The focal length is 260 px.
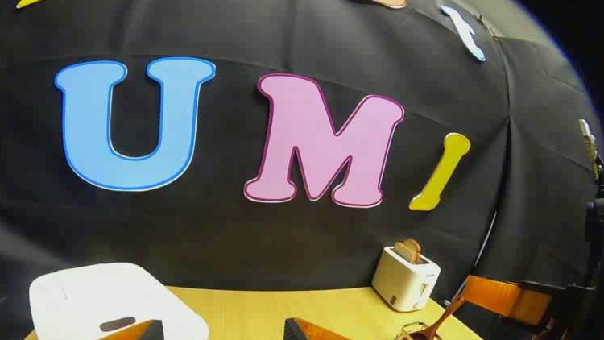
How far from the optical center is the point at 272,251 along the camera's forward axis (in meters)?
0.608

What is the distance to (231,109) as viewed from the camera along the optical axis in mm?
470

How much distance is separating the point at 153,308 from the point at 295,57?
57.9 cm

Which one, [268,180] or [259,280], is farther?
[259,280]

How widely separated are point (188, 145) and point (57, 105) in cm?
30.6

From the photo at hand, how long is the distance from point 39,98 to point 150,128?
27.7 centimetres

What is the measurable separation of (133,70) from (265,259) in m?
0.578

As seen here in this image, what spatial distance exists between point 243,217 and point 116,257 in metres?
0.342

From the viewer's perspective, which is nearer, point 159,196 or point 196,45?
point 196,45

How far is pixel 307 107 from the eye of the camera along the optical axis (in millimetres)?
512

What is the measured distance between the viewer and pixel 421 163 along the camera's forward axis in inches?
25.84

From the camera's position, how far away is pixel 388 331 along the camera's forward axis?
1.747 ft

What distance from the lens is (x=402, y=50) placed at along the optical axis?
0.565m

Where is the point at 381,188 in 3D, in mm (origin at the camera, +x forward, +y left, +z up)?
(638, -204, -47)

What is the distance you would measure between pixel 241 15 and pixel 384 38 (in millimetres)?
338

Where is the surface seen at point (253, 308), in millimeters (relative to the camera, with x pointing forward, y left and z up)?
(574, 108, -405)

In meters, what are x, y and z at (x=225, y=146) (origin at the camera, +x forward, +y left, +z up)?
(0.485, 0.145, 0.055)

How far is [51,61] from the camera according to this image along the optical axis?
0.989ft

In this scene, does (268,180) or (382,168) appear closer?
(268,180)

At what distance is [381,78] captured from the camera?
1.827ft

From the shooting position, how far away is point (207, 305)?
1.760 feet
